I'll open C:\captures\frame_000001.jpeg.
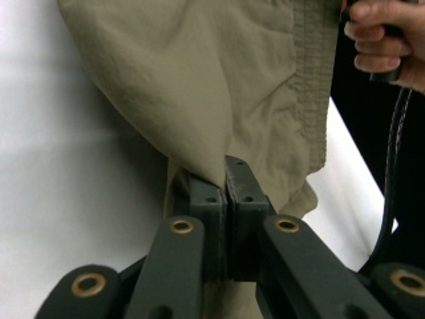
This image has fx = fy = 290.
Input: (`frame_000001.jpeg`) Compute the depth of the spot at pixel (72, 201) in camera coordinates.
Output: 161 millimetres.
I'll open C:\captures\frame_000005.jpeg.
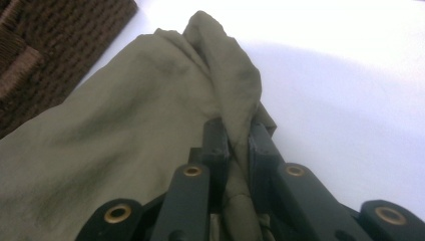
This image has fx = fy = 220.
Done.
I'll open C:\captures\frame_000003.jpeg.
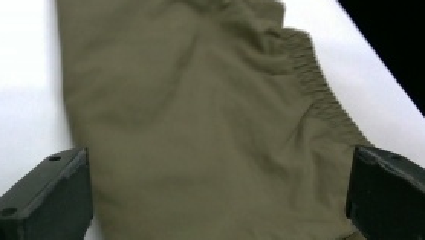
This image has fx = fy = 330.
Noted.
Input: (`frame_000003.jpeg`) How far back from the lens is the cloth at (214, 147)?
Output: 234 millimetres.
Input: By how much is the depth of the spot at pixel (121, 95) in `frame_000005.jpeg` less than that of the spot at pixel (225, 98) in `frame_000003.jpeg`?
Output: 106 millimetres.
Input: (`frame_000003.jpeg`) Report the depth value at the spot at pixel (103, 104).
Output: 200 millimetres.
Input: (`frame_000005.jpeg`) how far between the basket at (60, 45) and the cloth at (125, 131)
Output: 231 millimetres.
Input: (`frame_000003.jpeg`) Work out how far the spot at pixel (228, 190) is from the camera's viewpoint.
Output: 221 millimetres.
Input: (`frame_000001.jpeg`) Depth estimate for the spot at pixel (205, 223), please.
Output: 82 millimetres.
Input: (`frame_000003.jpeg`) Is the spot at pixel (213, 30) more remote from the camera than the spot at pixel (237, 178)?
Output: Yes.
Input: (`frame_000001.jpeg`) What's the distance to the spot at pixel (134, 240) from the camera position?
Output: 179 millimetres.
